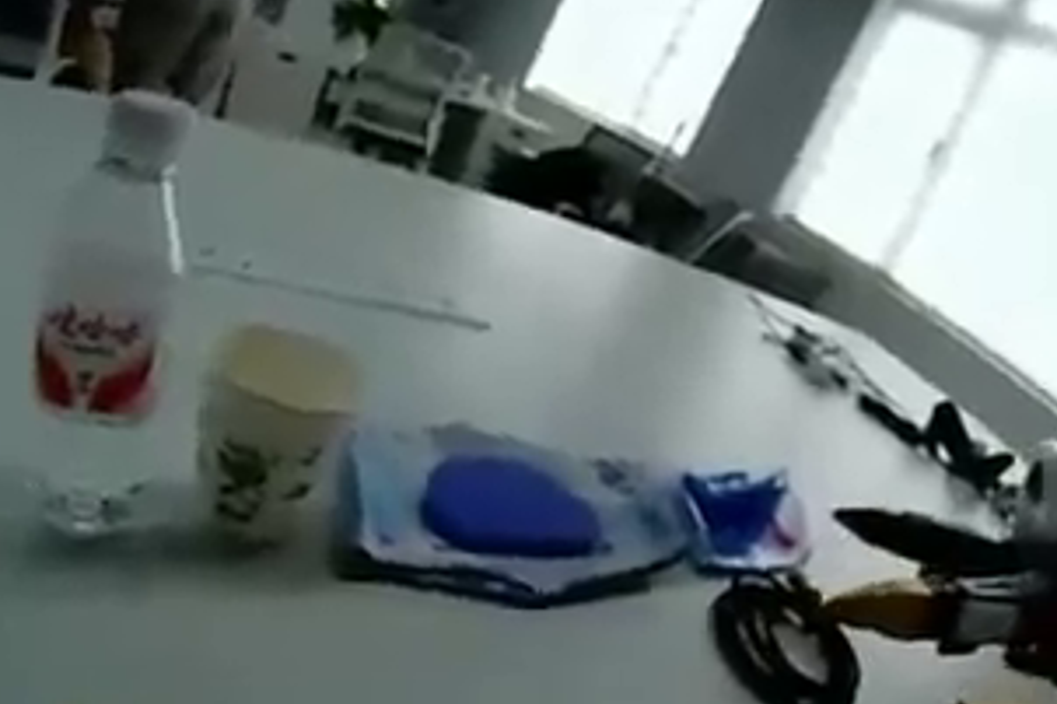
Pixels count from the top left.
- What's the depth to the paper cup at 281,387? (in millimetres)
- 290 mm
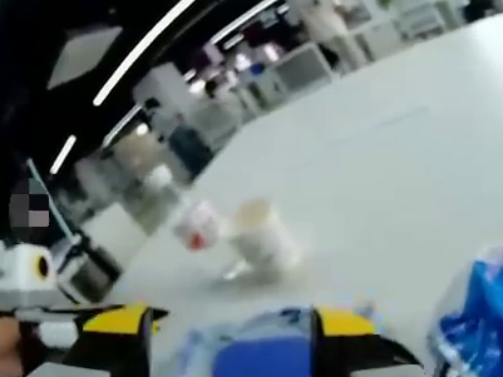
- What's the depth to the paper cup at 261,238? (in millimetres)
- 274 mm
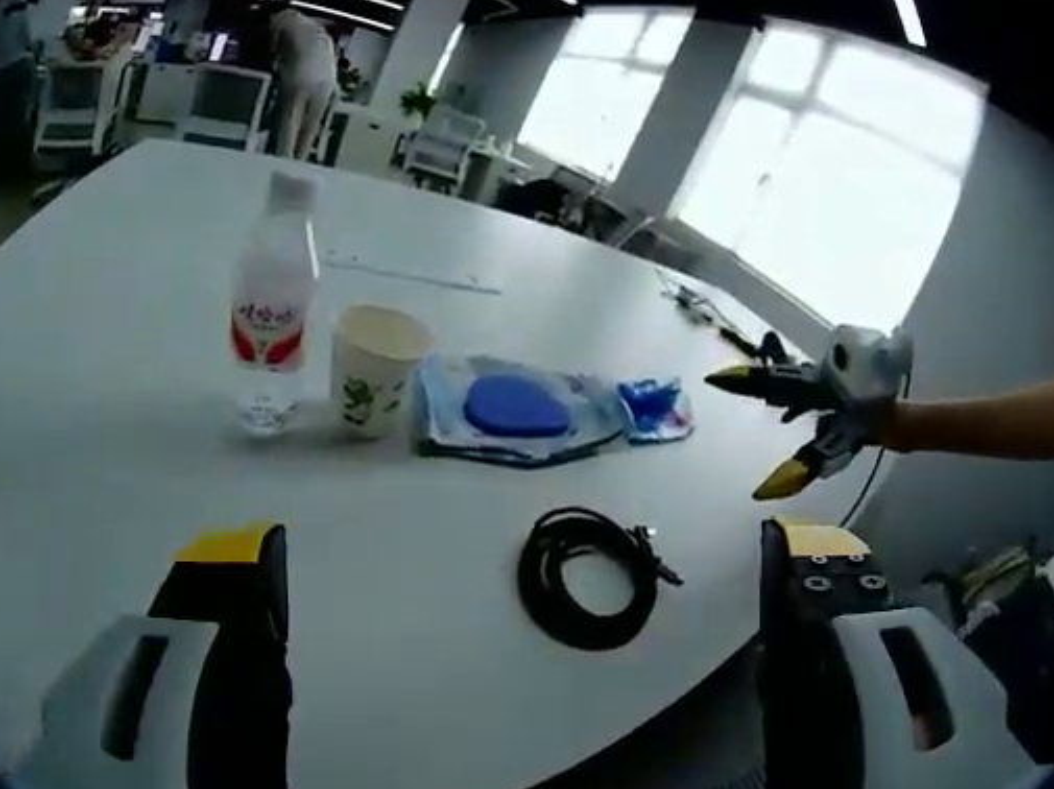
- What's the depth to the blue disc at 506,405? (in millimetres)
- 402 mm
